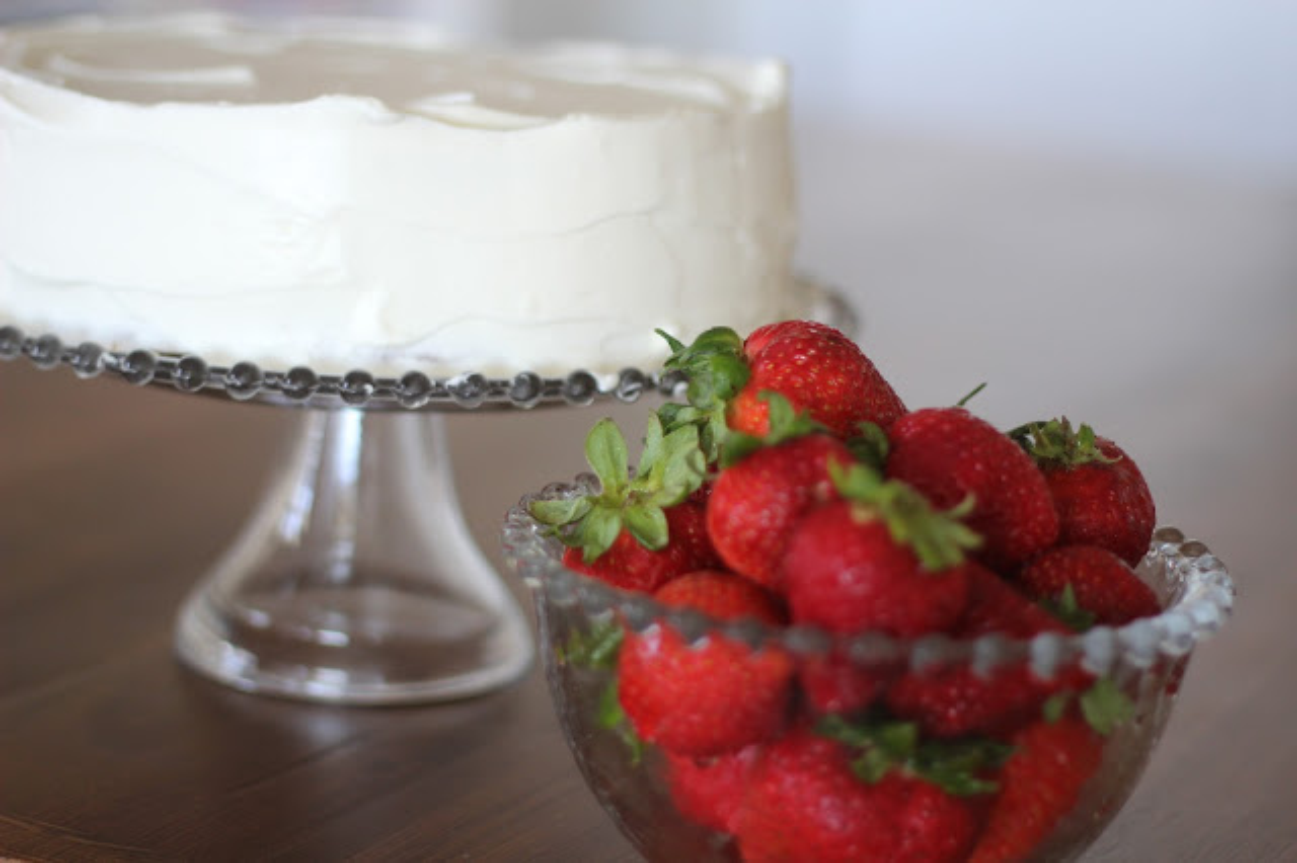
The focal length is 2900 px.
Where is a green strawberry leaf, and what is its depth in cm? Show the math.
Position in the image: (917, 754)
Edges: (815, 732), (996, 768)
Size in pixels = √((996 - 815)² + (768 - 732)²) = 185 px
Physical size ≈ 3.3 cm
Depth = focal length × physical size / size in pixels = 2900 × 3.3 / 185 = 51.7 cm
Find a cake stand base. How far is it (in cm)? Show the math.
Position in the image: (355, 578)
Edges: (181, 614), (481, 554)
Size in pixels = √((481 - 181)² + (614 - 554)²) = 306 px
Physical size ≈ 8.7 cm
Depth = focal length × physical size / size in pixels = 2900 × 8.7 / 306 = 82.5 cm
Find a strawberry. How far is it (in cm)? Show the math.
Position in the image: (779, 371)
Edges: (669, 369), (888, 383)
Size in pixels = √((888 - 669)² + (383 - 369)²) = 219 px
Physical size ≈ 4.4 cm
Depth = focal length × physical size / size in pixels = 2900 × 4.4 / 219 = 58.3 cm
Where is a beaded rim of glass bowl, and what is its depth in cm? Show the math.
Position in the image: (1044, 651)
Edges: (515, 572), (1214, 626)
Size in pixels = √((1214 - 515)² + (626 - 572)²) = 701 px
Physical size ≈ 13.2 cm
Depth = focal length × physical size / size in pixels = 2900 × 13.2 / 701 = 54.6 cm
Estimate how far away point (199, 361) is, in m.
0.696
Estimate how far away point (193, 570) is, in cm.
84.6
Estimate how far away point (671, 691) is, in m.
0.535
